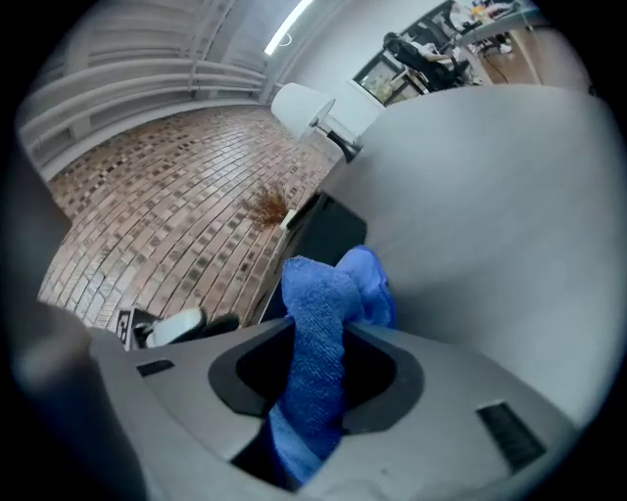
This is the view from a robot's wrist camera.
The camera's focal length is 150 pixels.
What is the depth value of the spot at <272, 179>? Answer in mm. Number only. 1106
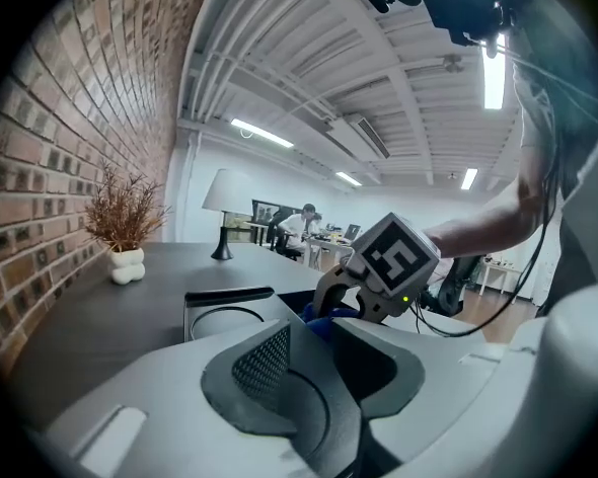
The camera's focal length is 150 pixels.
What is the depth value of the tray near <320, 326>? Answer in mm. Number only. 179
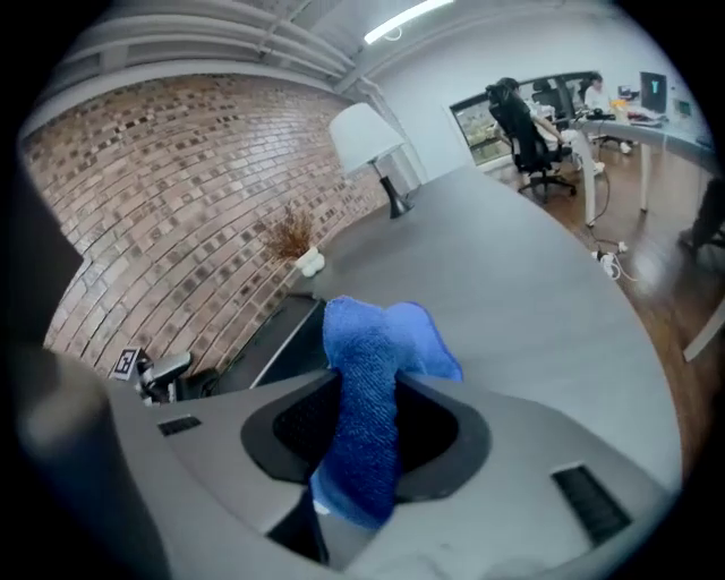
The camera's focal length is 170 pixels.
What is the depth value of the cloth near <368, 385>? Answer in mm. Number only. 91
